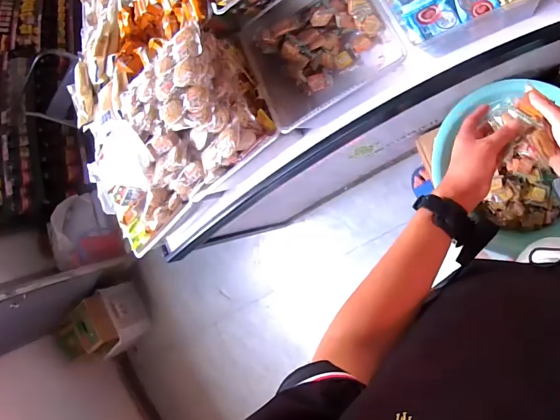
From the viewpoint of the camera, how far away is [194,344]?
216.7cm

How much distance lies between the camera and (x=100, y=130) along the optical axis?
1052 millimetres

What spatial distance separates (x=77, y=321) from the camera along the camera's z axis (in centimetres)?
255.0

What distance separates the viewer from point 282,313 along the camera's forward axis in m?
1.797

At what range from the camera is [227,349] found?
2008mm

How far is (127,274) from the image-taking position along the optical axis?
2.484 m

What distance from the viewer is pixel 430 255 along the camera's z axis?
1.339ft

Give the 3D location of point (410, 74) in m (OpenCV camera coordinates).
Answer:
(0.254, -0.292, 0.761)

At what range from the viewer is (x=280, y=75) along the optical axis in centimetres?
93.6

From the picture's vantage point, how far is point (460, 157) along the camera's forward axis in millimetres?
456
